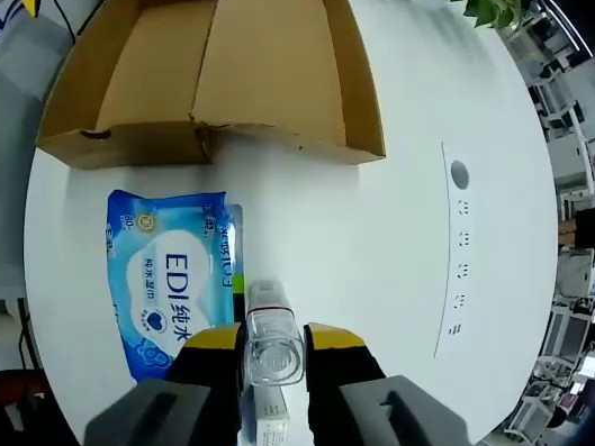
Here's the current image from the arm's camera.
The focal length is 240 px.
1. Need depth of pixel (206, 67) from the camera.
Approximately 5 in.
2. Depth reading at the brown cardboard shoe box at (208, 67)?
Approximately 5 in.
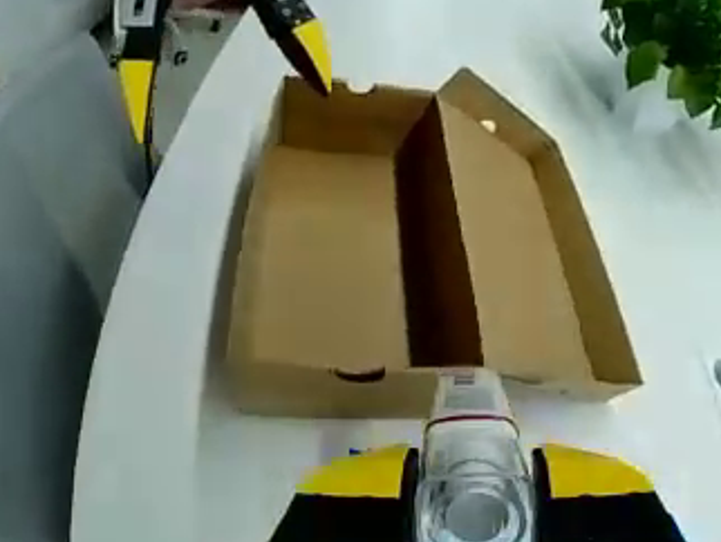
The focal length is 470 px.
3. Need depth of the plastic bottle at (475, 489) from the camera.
Approximately 4 in.
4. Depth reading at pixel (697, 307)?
Approximately 17 in.
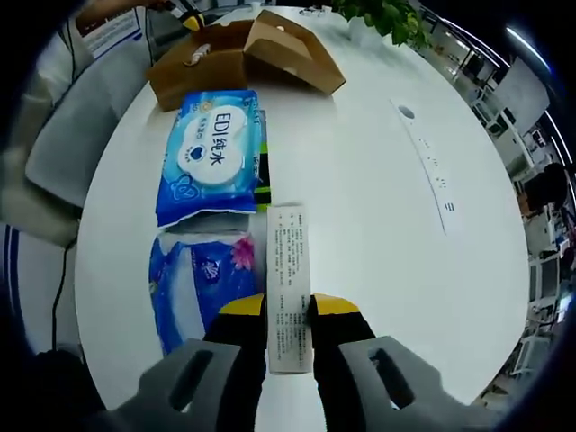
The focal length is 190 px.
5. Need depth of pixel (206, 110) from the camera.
Approximately 8 in.
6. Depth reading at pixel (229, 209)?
Approximately 6 in.
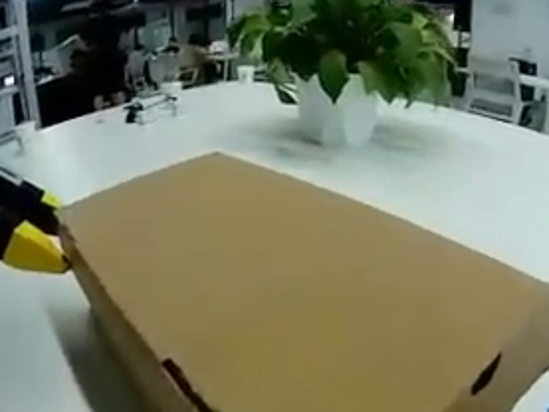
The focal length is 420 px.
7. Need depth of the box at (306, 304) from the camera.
Approximately 6 in.
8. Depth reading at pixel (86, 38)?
Approximately 212 in.
